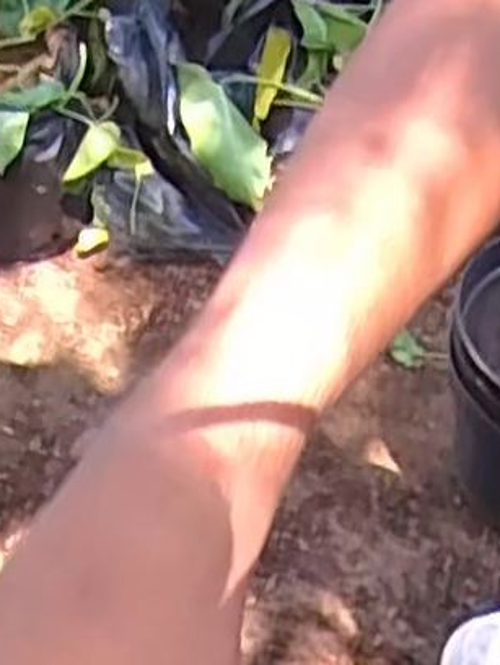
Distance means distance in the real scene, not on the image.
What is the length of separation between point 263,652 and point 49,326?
0.346 m

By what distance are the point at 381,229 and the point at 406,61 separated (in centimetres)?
5.8

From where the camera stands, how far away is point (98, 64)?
3.498 ft

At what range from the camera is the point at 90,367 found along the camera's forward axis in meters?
0.937

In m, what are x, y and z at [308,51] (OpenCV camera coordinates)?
(0.048, -0.233, 0.981)

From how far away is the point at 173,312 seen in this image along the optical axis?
971 mm

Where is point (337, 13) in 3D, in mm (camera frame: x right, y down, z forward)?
(72, -265, 986)

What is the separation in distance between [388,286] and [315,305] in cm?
2.0

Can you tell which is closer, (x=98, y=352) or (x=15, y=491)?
(x=15, y=491)

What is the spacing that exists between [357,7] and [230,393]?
0.793m

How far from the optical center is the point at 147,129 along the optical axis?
39.40 inches

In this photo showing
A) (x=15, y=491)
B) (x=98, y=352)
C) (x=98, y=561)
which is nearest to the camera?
(x=98, y=561)

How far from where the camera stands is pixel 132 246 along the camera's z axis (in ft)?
3.309

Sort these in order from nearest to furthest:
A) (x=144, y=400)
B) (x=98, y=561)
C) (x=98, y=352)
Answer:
1. (x=98, y=561)
2. (x=144, y=400)
3. (x=98, y=352)

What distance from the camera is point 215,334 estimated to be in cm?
28.1

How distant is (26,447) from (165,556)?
0.647 metres

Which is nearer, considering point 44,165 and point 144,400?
point 144,400

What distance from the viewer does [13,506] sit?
0.845 metres

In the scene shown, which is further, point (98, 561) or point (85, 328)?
point (85, 328)

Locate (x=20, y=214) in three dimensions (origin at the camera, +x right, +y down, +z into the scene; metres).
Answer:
(-0.188, -0.097, 0.948)

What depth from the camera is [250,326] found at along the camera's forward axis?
0.913 feet

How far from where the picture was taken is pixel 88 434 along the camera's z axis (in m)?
0.901

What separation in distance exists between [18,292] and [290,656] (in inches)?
16.00
